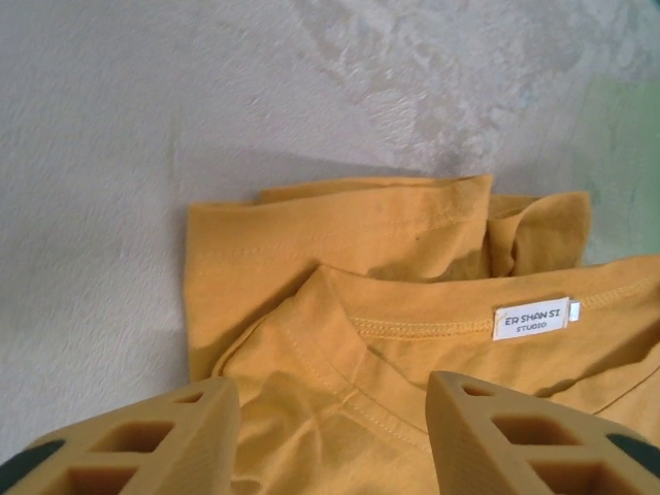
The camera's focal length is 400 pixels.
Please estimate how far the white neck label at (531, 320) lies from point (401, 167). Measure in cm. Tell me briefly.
Looks like 9.7cm.
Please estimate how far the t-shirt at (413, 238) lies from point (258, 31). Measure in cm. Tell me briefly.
Looks like 10.3cm.
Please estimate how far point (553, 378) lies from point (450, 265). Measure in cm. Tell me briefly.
Looks like 9.3cm.
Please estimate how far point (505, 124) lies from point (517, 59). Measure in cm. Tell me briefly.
Looks like 4.3cm.
